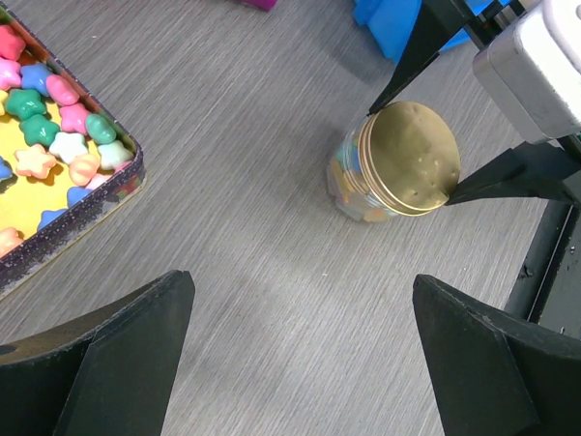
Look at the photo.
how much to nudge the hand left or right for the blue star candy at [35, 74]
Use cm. From here, 18.7 cm left.
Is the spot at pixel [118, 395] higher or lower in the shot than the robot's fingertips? The spot at pixel [118, 395] is lower in the shot.
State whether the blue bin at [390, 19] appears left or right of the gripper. The blue bin at [390, 19]? right.
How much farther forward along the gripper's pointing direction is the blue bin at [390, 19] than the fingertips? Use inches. Roughly 11.4 in.
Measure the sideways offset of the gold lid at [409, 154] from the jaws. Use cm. Something like 7.6 cm right.
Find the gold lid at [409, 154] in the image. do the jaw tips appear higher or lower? In the image, the jaw tips appear lower than the gold lid at [409, 154].
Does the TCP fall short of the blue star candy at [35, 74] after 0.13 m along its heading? Yes.
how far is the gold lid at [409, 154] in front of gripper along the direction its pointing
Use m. Roughly 0.136 m ahead of the tips.
